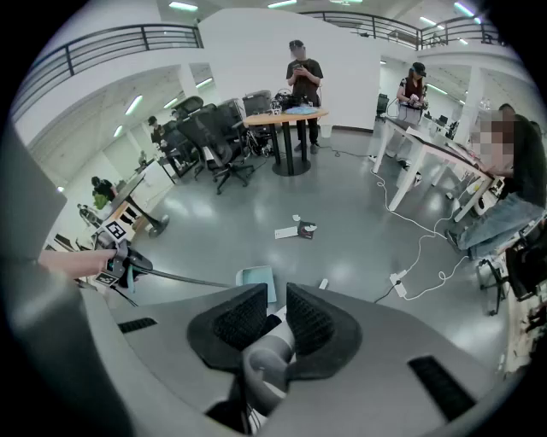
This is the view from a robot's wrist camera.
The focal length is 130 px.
### Work out how far the table at pixel (286, 119) is from the camera's viewpoint. (in cm)
about 99.5 cm

